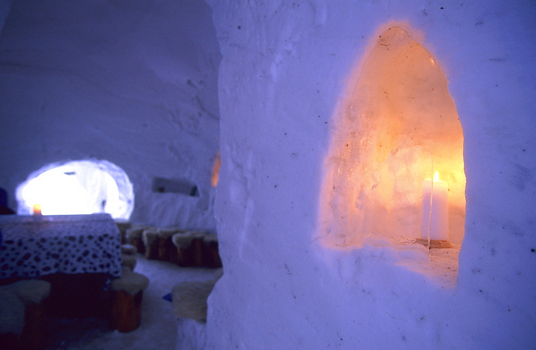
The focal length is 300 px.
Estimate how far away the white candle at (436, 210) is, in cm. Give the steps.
Edges: (436, 171), (434, 240)
Actual size ≈ 25.7 cm
Size in the image = sqrt((436 - 434)^2 + (240 - 171)^2) = 69 px
Depth = focal length * actual size / size in the image = 300 * 25.7 / 69 = 111.7 cm
